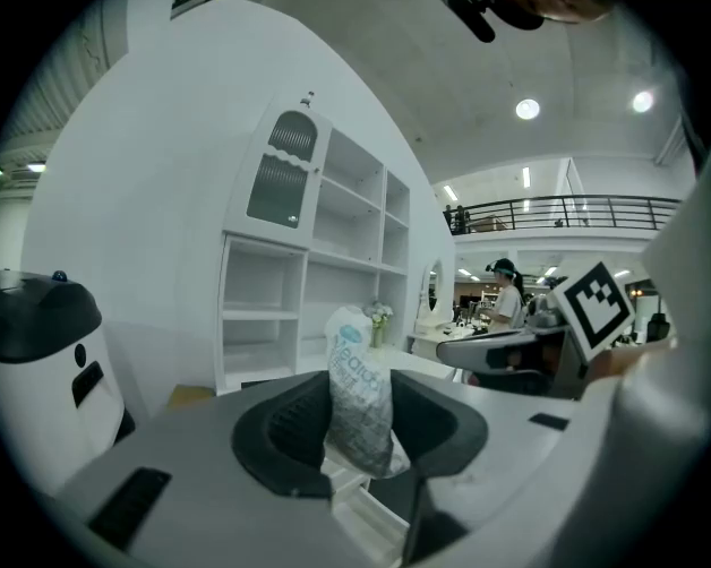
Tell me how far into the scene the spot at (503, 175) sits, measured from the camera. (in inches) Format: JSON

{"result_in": 151.6}

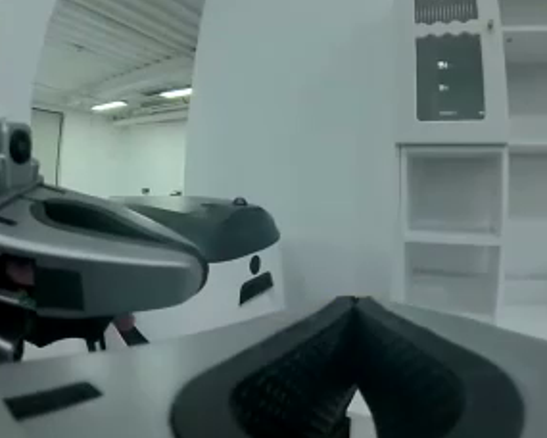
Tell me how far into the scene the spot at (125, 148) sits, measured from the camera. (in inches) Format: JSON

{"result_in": 237.0}

